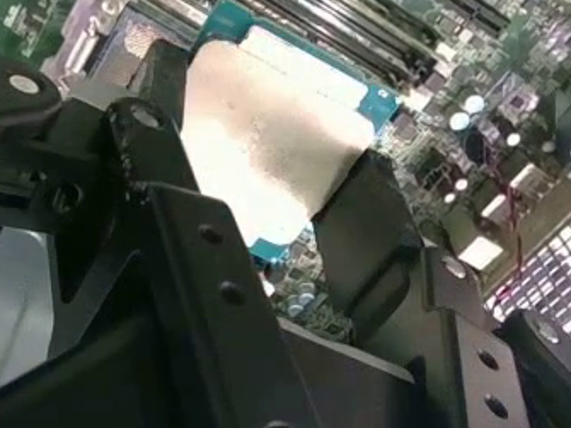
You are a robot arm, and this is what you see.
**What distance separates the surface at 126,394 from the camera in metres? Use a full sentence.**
The estimated depth of the surface at 126,394 from the camera is 0.069 m.

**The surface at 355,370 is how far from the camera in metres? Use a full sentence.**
The depth of the surface at 355,370 is 0.092 m.

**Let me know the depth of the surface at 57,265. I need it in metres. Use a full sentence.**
The surface at 57,265 is at a depth of 0.105 m.

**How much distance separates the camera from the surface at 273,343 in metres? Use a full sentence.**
The distance from the camera to the surface at 273,343 is 0.075 m.

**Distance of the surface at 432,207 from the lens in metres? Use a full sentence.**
As far as I can tell, the surface at 432,207 is 0.323 m from the camera.

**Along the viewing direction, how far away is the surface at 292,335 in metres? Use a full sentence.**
In this image, the depth of the surface at 292,335 is roughly 0.091 m.

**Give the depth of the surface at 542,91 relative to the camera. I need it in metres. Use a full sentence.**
The distance between the lens and the surface at 542,91 is 0.294 m.

